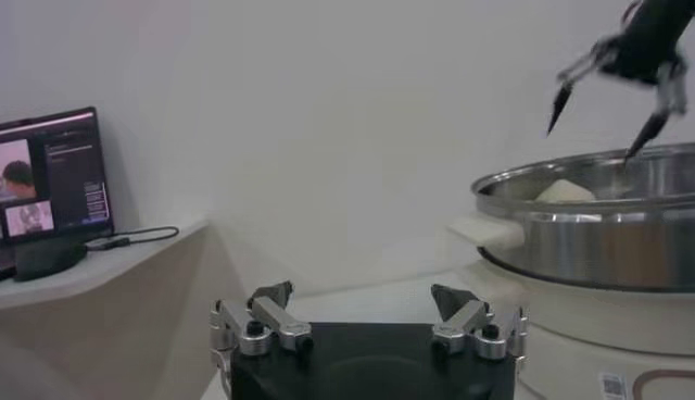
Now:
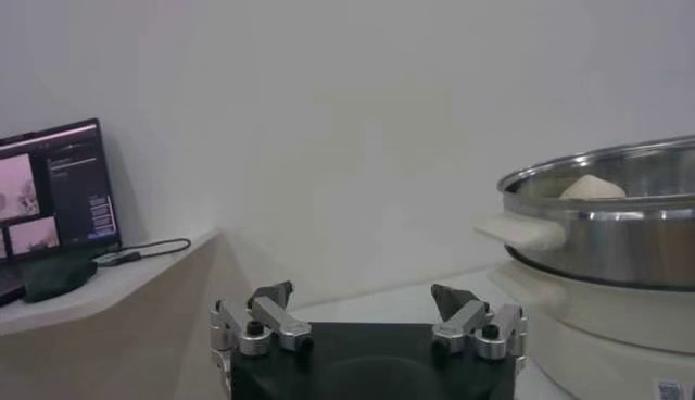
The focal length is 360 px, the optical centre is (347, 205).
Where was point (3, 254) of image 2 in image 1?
[0, 235]
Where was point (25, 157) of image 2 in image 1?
[23, 142]
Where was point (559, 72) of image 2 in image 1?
[547, 79]
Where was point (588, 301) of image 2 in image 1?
[543, 299]
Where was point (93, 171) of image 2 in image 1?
[89, 158]
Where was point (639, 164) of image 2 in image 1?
[607, 171]
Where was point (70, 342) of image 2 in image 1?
[61, 324]
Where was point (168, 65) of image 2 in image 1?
[166, 58]
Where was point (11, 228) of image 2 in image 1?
[8, 211]
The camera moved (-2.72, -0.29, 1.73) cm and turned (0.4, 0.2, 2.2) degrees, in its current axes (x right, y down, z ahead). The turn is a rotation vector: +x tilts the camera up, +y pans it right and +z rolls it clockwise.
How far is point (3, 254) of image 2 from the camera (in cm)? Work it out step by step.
Match in image 1: (0, 235)
Lens distortion: small
Without the rotation = (0, 235) rotated by (-0.4, -0.2, -2.2) degrees = (-1, 251)
Disparity in x = -1 - 3 = -4 px, too small to triangulate
Estimated depth ~ 69.6 cm
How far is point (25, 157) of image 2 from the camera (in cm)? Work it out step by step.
Match in image 1: (23, 142)
Lens distortion: small
Without the rotation = (23, 142) rotated by (-0.4, -0.2, -2.2) degrees = (19, 157)
Disparity in x = 19 - 25 = -6 px, too small to triangulate
Estimated depth ~ 69.4 cm
